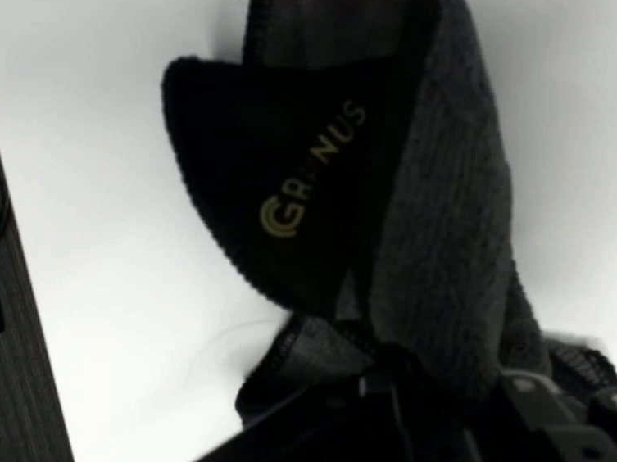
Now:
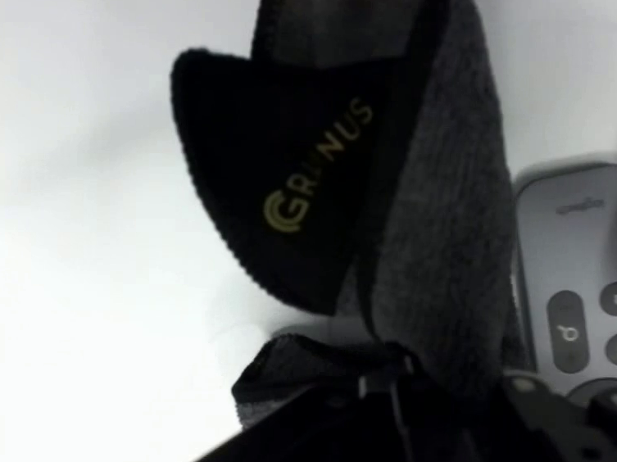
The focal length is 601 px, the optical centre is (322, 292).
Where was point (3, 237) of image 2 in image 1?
[69, 313]
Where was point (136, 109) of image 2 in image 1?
hidden
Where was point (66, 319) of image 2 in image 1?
[172, 393]
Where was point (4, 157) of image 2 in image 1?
[44, 213]
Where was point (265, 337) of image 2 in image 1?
hidden
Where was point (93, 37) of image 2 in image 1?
[115, 26]
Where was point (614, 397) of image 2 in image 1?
on the gripper
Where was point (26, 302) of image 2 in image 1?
[117, 384]
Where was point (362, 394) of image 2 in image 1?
on the gripper
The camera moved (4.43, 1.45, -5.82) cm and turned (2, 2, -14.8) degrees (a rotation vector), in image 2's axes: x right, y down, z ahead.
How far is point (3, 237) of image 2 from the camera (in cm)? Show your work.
In image 1: (69, 313)
Lens distortion: small
Corrected for the turn = (69, 313) rotated by (-2, -2, 14.8) degrees = (45, 265)
Parallax in x = 45 - 3 = 42 px
Pixels from centre = 45 - 322 = -277 px
Depth = (focal length * move right - pixels from centre * move ahead) / parallax = (601 * 4.43 - (-277) * (-5.82)) / 42 = (2662.43 - 1612.14) / 42 = 1050.29 / 42 = 25.0 cm
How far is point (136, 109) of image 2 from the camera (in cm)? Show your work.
In image 1: hidden, so can't triangulate
Depth ~ 24.0 cm
